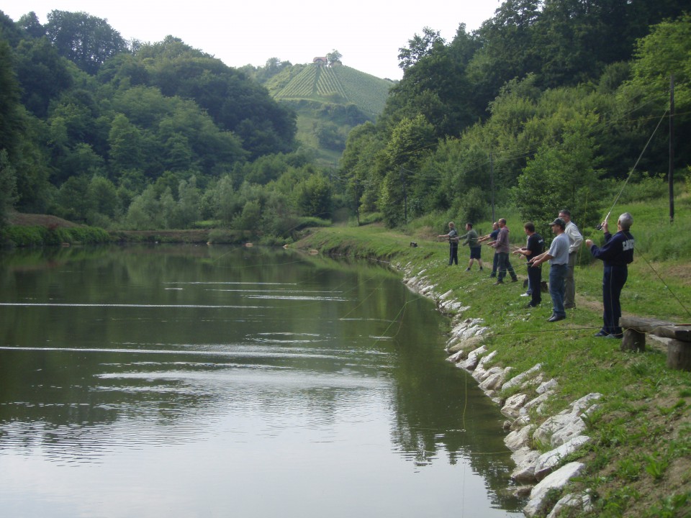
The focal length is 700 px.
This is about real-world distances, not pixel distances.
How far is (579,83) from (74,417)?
6243 cm

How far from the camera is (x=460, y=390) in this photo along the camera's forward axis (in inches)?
514

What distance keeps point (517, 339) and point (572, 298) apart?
6.33ft

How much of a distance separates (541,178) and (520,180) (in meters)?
1.07

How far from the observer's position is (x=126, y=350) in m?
16.7

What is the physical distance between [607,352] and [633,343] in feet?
1.41

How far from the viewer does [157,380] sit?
1377 cm

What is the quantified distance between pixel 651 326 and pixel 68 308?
19.9 meters

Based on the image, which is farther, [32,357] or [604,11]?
[604,11]

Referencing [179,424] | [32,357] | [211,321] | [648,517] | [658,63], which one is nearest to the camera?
[648,517]

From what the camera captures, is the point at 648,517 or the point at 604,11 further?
the point at 604,11

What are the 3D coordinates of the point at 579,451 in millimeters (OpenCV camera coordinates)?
(2653, 2180, 7887)

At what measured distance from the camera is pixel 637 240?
24922 millimetres

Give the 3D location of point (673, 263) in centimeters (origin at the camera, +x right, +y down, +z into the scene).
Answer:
(1004, 14, 2133)

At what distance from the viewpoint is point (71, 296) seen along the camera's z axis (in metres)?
27.7

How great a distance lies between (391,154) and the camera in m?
69.8

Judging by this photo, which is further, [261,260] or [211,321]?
[261,260]

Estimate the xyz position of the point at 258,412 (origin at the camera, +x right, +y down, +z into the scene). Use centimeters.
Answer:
(-146, 258, 1171)

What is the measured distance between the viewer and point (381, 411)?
11.8 m

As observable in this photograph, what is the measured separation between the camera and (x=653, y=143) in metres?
48.9

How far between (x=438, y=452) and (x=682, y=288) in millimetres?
10919

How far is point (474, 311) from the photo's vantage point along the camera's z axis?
19.2m

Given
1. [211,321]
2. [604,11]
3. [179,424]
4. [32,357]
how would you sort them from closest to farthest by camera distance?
[179,424]
[32,357]
[211,321]
[604,11]
